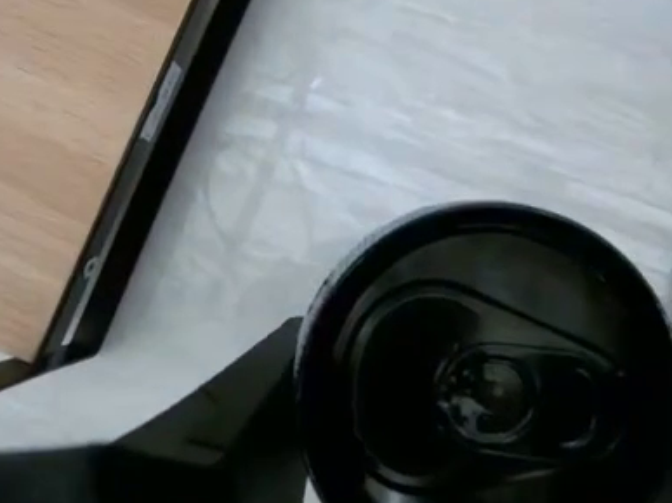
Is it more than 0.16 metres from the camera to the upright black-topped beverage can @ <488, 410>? no
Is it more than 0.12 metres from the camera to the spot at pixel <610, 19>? yes
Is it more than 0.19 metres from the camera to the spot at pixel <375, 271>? no
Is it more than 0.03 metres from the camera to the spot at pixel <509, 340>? yes
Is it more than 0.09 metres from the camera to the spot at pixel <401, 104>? yes
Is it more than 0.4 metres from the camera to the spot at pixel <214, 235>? no
